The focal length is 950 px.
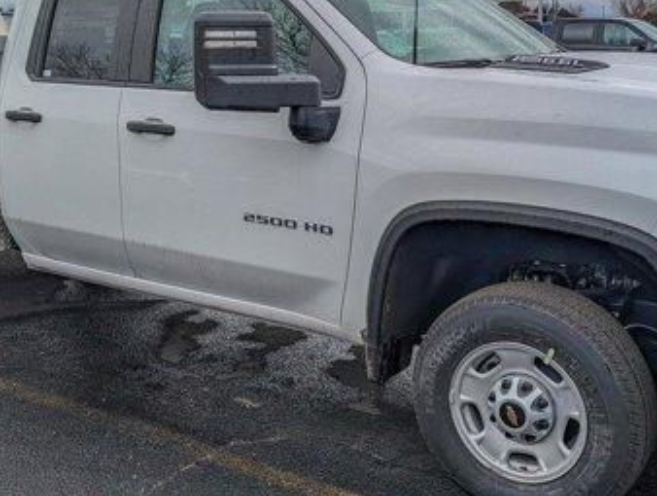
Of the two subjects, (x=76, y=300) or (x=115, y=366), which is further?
(x=76, y=300)

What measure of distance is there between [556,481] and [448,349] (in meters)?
0.59

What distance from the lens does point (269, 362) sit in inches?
204

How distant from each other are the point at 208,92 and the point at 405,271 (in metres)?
0.99

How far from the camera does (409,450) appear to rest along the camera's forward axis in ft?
13.4

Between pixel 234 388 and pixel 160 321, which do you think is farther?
pixel 160 321

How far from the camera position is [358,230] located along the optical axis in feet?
11.9

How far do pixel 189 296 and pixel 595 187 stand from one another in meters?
2.03

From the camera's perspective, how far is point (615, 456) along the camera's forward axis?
3153mm

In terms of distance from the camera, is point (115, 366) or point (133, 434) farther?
point (115, 366)

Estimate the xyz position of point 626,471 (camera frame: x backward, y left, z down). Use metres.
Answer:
(-3.17, -0.99, 0.74)

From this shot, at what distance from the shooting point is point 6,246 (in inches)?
204

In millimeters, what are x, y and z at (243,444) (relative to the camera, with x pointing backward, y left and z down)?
(-4138, 366, 850)

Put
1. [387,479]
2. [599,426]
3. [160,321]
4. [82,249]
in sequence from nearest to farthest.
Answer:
[599,426] < [387,479] < [82,249] < [160,321]

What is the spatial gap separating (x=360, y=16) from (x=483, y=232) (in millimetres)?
1019

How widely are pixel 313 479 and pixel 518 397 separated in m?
0.95

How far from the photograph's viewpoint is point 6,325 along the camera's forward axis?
230 inches

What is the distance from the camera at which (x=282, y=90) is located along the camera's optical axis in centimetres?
337

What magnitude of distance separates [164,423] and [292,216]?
1245 millimetres

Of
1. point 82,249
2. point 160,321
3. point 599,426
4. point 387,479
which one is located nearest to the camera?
point 599,426

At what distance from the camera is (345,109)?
3593mm

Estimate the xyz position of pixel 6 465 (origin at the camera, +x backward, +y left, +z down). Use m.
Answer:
(-3.95, 1.33, 0.90)

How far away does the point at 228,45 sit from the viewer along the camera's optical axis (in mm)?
3343
